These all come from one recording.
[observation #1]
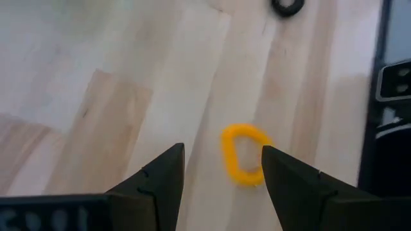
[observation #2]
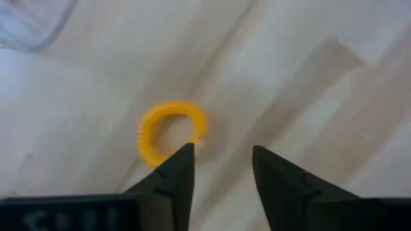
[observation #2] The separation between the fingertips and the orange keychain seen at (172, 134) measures 65 mm.
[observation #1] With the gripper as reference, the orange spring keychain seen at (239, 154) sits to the right.
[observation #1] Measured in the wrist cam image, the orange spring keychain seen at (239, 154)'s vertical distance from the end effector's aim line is 36 mm down.
